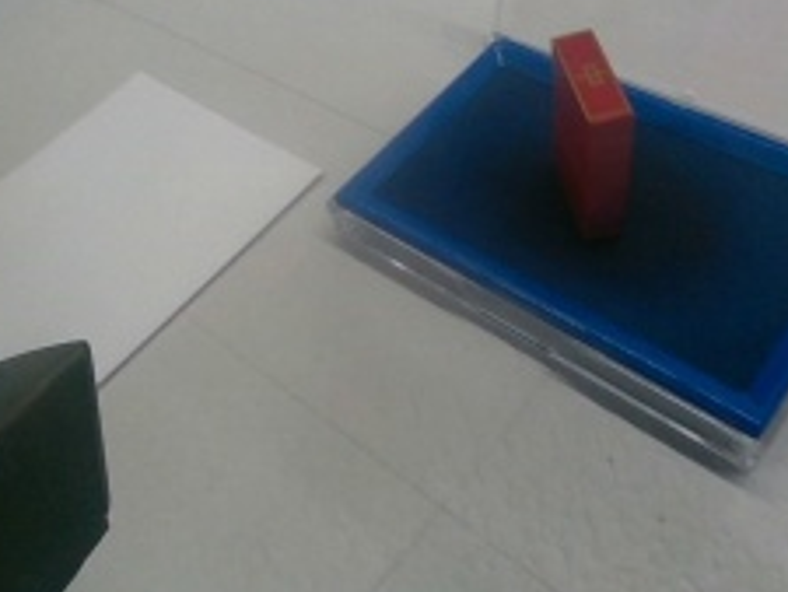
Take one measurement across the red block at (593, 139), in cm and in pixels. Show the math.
Physical span ≈ 5.0 cm
Edge pixels: (593, 33), (593, 236)
Span in pixels = 236 − 33 = 203 px
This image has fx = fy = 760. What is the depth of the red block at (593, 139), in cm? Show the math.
Depth = focal length × physical span ÷ span in pixels = 760 × 5.0 ÷ 203 = 18.7 cm
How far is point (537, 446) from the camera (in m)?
0.19
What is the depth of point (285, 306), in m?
0.23
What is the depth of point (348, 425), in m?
0.20
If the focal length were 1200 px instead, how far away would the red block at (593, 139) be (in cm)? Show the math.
Depth = focal length × physical span ÷ span in pixels = 1200 × 5.0 ÷ 203 = 29.6 cm
